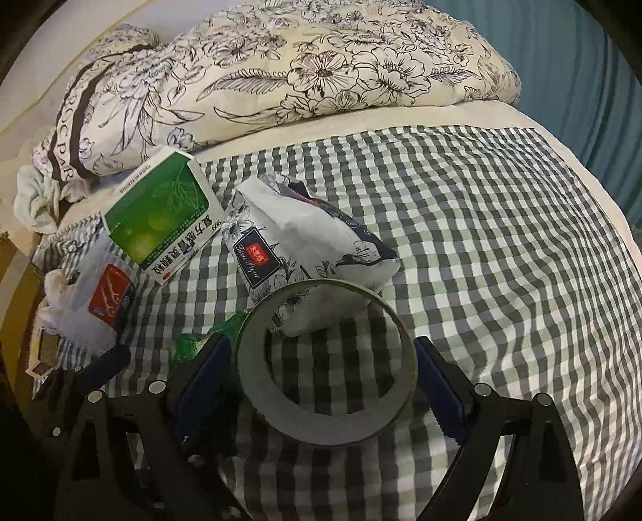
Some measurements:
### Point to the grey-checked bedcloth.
482,225

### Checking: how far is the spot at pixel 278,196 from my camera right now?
~0.134m.

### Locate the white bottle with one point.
I don't see a white bottle.

